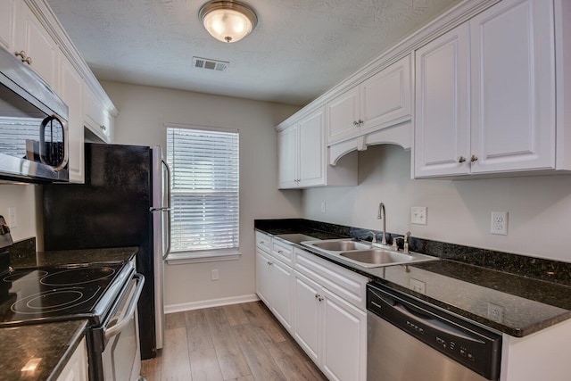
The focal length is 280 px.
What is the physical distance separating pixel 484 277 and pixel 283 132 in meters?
2.56

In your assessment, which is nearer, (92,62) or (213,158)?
(92,62)

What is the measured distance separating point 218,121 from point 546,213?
300 cm

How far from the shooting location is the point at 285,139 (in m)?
3.35

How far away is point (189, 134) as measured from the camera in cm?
323

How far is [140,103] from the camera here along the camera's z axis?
3.03m

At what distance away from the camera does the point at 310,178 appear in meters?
2.75

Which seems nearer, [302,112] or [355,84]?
[355,84]

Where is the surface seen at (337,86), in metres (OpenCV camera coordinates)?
(0.42, -0.83, 2.25)

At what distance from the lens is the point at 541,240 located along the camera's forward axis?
1336 mm

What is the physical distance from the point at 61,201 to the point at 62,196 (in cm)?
3

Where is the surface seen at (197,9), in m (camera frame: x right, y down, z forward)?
(-0.54, -1.12, 1.75)

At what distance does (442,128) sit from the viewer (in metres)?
1.45

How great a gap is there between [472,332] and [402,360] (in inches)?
15.7

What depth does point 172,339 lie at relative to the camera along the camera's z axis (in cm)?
257

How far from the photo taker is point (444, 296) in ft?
3.64

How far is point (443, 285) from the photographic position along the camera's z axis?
124 centimetres

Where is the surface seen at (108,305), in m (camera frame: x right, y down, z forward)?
(-0.69, 0.45, 1.11)

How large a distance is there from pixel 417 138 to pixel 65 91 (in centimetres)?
211

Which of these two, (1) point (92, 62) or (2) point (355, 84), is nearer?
(2) point (355, 84)

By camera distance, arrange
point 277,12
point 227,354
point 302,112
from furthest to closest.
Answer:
point 302,112 > point 227,354 > point 277,12

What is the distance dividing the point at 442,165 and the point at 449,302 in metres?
0.71

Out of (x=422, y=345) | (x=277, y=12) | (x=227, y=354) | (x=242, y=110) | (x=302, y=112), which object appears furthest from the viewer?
(x=242, y=110)
